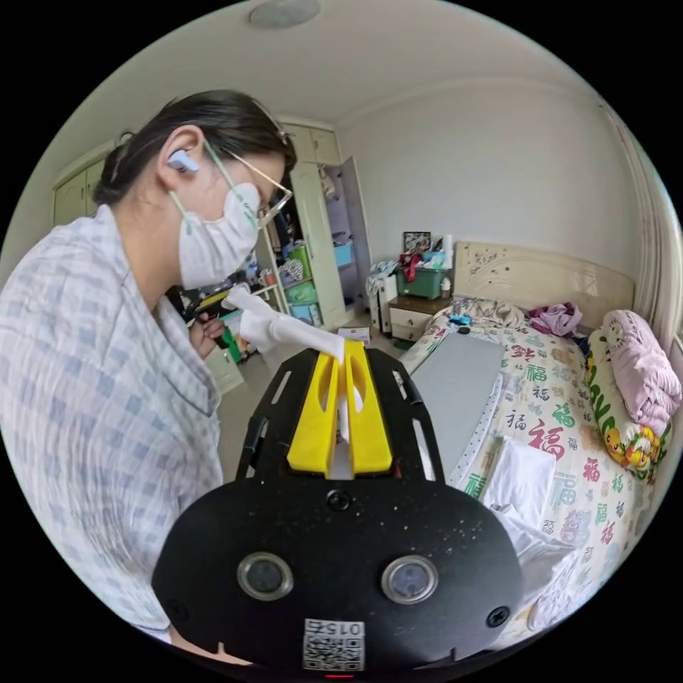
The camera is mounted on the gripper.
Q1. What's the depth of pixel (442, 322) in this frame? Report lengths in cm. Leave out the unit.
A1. 149.7

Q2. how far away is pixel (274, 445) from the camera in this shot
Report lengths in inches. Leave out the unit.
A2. 2.5

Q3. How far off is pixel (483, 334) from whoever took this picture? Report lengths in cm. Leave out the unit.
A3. 125.0

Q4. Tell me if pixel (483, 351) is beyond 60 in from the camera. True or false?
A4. false

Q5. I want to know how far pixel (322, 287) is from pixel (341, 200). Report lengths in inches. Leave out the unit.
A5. 47.4

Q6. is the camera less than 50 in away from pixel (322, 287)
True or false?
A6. false

